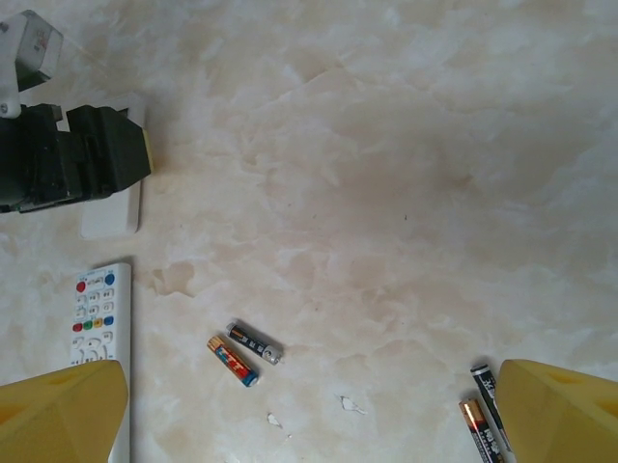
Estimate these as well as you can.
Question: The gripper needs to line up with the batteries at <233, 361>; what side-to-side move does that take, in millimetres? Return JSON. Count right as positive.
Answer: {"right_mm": -51}

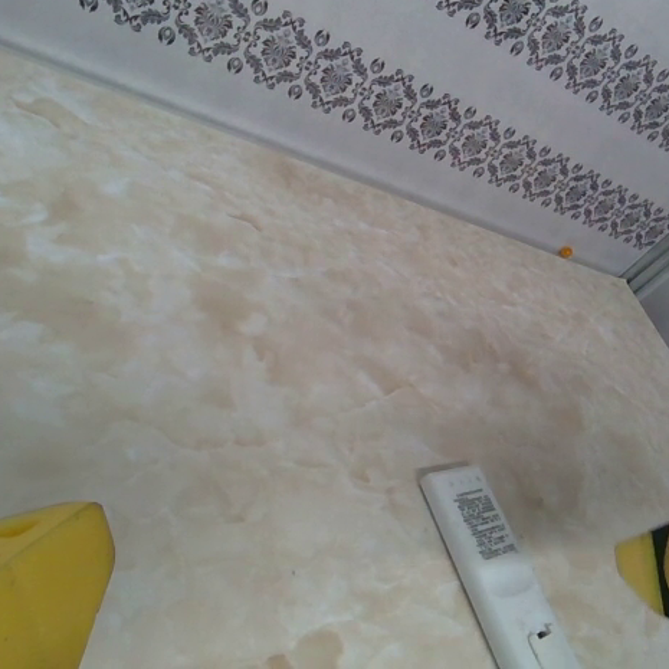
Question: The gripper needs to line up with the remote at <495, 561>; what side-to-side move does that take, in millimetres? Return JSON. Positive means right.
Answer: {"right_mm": 64}

